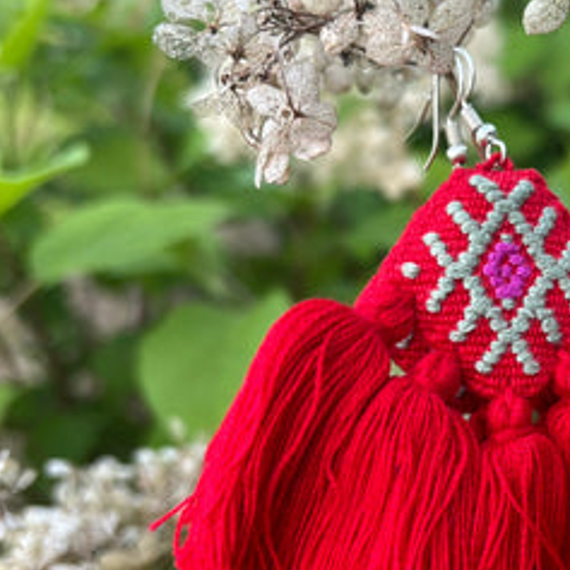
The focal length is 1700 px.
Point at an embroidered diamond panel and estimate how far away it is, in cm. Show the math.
Pixel: (494, 280)
Opposite edges: (470, 171), (518, 393)
Size in pixels = √((518 − 470)² + (393 − 171)²) = 227 px
Real size ≈ 3.3 cm
Depth = focal length × real size / size in pixels = 1700 × 3.3 / 227 = 24.7 cm
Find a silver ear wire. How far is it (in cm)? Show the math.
Pixel: (460, 116)
Opposite edges: (455, 49), (465, 159)
Size in pixels = √((465 − 455)² + (159 − 49)²) = 110 px
Real size ≈ 1.7 cm
Depth = focal length × real size / size in pixels = 1700 × 1.7 / 110 = 26.3 cm
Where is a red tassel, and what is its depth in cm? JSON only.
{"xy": [345, 527], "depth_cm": 23.4}
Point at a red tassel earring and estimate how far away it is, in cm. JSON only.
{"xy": [515, 467], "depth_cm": 23.7}
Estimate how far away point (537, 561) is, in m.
0.233
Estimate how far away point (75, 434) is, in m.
0.470
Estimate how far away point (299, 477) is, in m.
0.236
